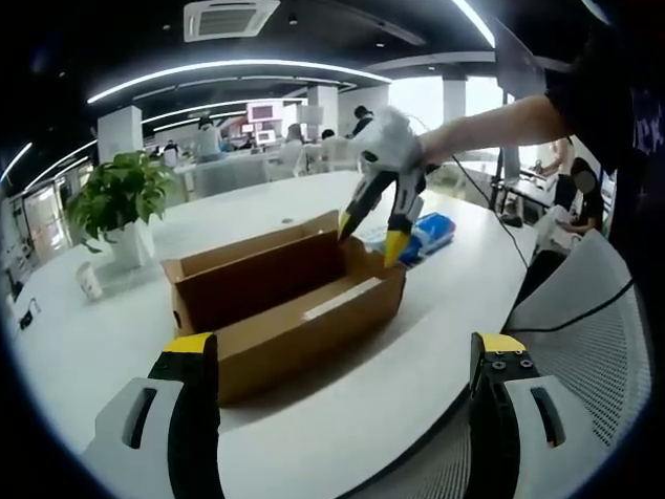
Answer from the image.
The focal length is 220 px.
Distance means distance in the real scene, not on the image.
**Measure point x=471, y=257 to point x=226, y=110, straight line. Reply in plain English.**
~691.9 cm

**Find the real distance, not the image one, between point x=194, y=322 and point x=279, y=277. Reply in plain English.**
They're about 15.9 cm apart.

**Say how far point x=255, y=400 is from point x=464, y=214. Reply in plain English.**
The distance is about 81.0 cm.

